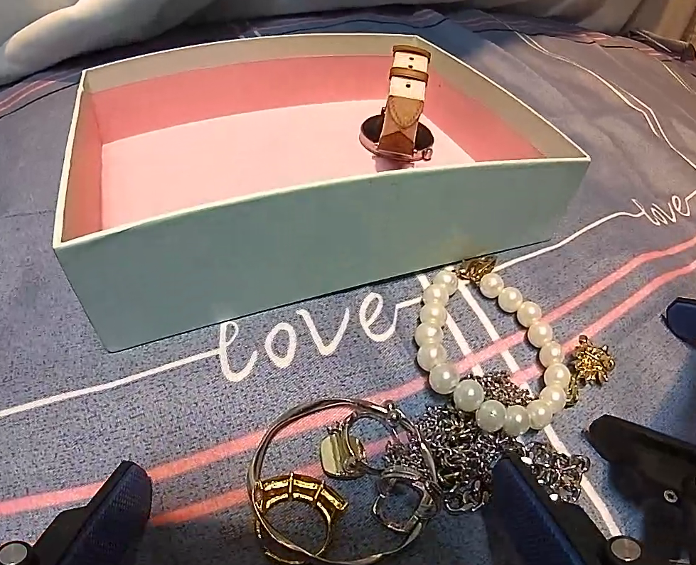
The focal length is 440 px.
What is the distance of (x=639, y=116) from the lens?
0.320 meters

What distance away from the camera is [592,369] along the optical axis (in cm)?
14.6

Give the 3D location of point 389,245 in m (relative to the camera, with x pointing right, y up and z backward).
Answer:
(0.015, 0.013, -0.152)

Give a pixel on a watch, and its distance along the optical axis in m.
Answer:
(397, 119), 0.190 m

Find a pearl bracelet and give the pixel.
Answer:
(493,350)

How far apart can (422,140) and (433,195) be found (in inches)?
4.07

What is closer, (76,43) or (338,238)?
(338,238)

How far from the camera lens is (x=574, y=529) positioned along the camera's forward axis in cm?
7.0

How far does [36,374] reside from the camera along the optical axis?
0.391 ft

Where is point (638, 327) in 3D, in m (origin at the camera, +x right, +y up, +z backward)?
(0.128, -0.016, -0.162)

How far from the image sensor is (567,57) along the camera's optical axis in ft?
1.304

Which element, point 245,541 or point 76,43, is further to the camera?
point 76,43

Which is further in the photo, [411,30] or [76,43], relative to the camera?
[411,30]

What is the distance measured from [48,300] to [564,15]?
72.0 cm

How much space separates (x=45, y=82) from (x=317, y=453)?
1.215 feet

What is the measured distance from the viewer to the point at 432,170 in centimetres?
13.3

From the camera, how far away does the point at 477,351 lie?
0.153 meters

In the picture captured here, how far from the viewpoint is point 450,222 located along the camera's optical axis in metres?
0.156

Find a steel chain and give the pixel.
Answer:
(472, 457)

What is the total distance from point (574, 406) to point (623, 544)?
8.3cm
